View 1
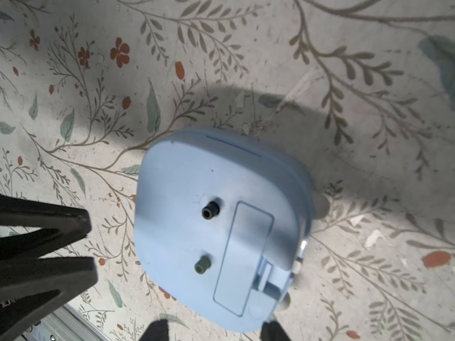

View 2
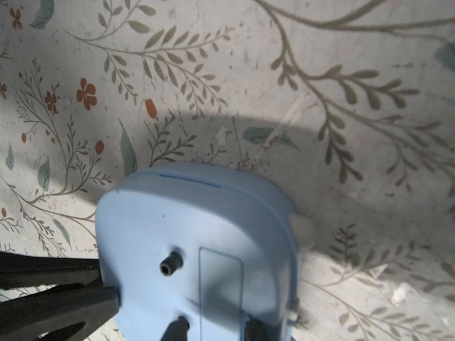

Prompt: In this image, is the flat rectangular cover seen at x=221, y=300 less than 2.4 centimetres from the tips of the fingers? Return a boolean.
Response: true

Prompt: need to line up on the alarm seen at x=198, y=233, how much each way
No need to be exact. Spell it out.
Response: left: one centimetre, then up: three centimetres

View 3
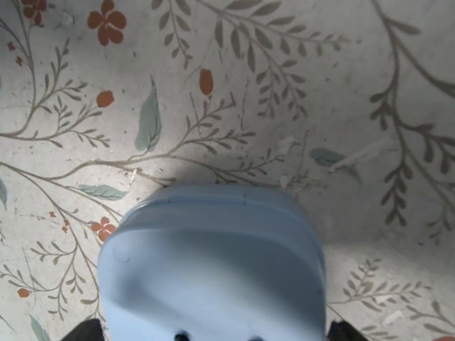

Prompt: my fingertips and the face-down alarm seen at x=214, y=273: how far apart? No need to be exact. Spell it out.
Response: two centimetres

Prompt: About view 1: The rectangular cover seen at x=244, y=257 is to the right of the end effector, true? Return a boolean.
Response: true

